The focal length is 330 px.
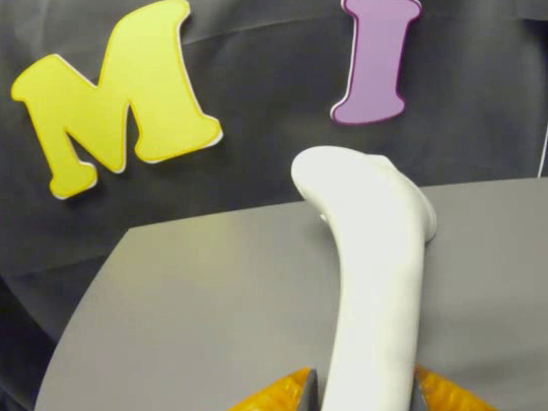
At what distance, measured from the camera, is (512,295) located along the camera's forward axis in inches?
5.60

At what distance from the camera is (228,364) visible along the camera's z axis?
0.154 meters

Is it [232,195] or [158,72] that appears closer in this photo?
[158,72]

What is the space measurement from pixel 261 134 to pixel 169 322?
41.0 centimetres

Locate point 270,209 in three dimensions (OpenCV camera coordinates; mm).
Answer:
(-4, 4, 311)

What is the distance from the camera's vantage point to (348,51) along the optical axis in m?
0.466

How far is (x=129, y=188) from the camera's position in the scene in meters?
0.563

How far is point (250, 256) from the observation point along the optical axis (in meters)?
0.245

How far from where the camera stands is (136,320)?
20.2 centimetres

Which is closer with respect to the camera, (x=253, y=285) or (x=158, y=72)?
(x=253, y=285)

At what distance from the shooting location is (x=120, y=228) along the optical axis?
23.77 inches

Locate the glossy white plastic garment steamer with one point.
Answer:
(370, 300)

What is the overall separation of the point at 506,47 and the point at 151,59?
0.583 meters

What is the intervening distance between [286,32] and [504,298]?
1.635ft

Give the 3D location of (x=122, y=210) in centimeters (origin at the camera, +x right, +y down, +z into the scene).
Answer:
(-29.8, 0.1, 58.4)

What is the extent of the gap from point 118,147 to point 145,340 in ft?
1.449

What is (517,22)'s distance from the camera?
0.354 metres

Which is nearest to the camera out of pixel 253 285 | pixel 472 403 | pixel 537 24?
pixel 472 403
